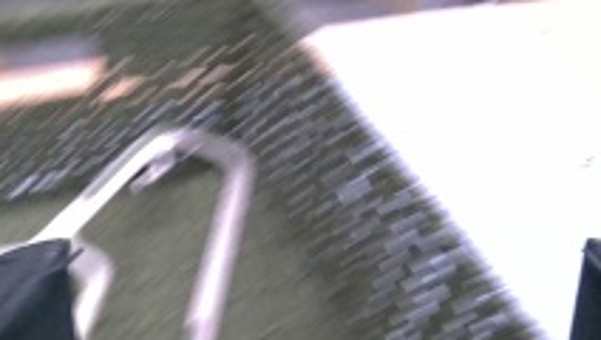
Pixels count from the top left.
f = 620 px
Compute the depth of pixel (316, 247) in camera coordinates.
13 inches
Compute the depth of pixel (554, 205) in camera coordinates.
16 inches
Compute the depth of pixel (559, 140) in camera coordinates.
18 inches
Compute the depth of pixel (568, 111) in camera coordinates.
20 inches
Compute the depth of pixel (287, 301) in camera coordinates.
13 inches
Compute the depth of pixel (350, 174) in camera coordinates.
11 inches
